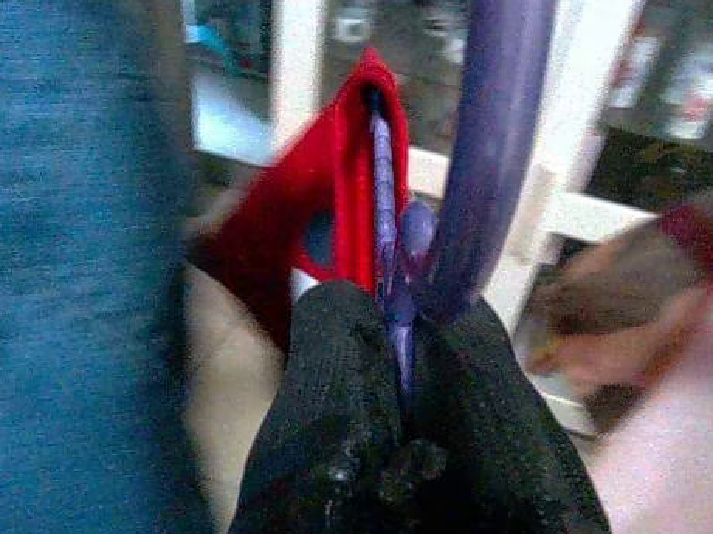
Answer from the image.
From the camera, how far is the surface at x=523, y=284? Use a full sentence.
The distance between the lens and the surface at x=523, y=284 is 1043 mm.
The surface at x=513, y=438 — depth? Use a full sentence.
Measured from the camera, the surface at x=513, y=438 is 62 mm away.
Okay, how far behind the surface at x=515, y=407 does the surface at x=670, y=115 sit? Use a full sentence.
The distance from the camera to the surface at x=670, y=115 exceeds that to the surface at x=515, y=407 by 764 mm.
What is the true 3D distance from the surface at x=515, y=407 to the surface at x=513, y=438? Use a full sentence.
A straight line from the surface at x=515, y=407 to the surface at x=513, y=438 would be 4 mm long.
